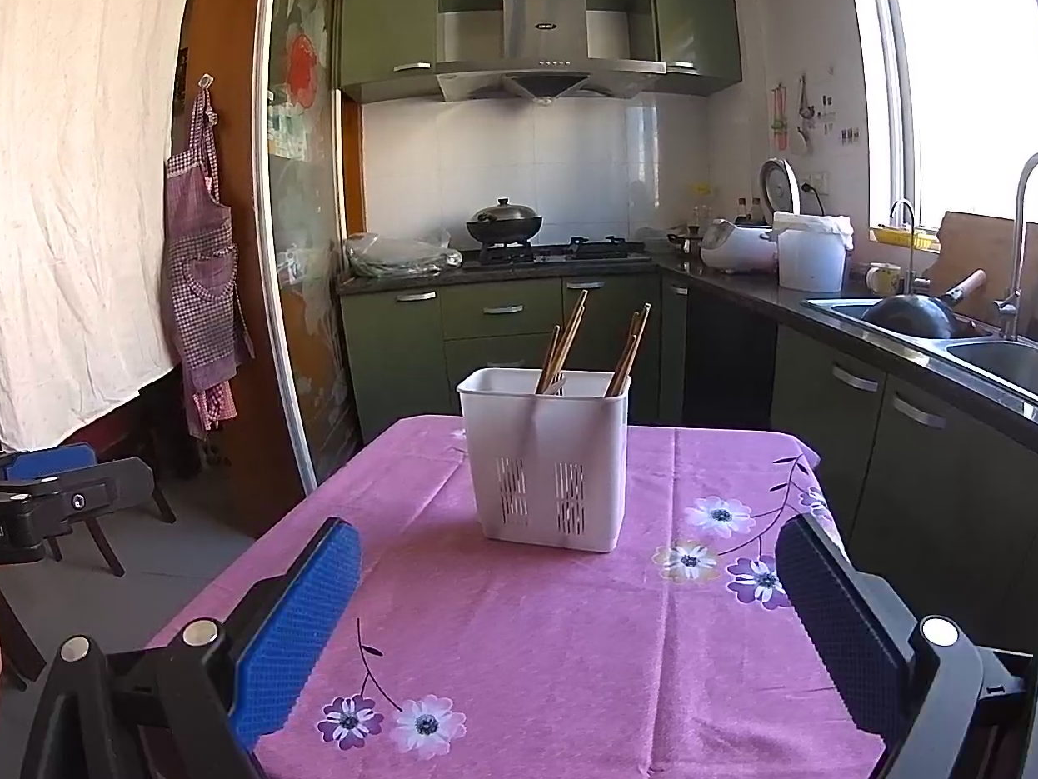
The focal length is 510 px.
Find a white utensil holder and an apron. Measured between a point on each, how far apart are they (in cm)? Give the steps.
White utensil holder: at (546, 456), depth: about 43.5 cm
Apron: at (207, 332), depth: about 121.6 cm
Difference in the image plane: about 102.3 cm
Depth difference = 121.6 - 43.5 = 78.1 cm
Total distance = sqrt(difference in the image plane^2 + depth difference^2) = sqrt(102.3^2 + 78.1^2) = 128.7 cm
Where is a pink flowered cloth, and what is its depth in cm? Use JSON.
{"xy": [629, 731], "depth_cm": 27.5}
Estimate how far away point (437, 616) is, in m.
0.384
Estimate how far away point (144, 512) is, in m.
1.655
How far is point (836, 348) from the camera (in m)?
0.925
